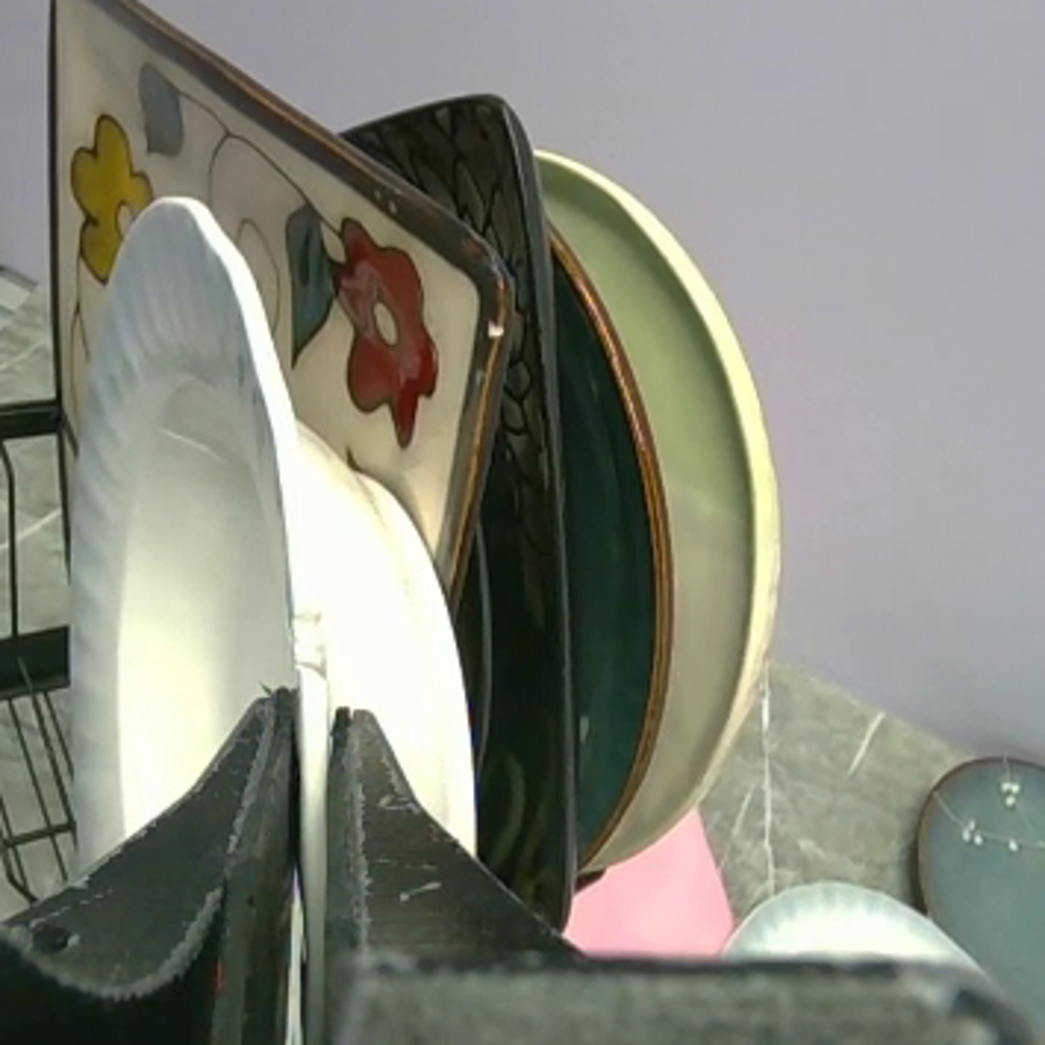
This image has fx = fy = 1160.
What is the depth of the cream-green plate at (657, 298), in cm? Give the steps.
Physical span ≈ 14.3 cm
Opposite edges: (649, 214), (693, 804)
Span in the image = sqrt((693 - 649)^2 + (804 - 214)^2) = 592 px
Depth = focal length * physical span / span in the image = 1160 * 14.3 / 592 = 28.0 cm
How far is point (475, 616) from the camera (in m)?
0.248
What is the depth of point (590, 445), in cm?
24.2
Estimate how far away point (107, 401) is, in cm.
24.0
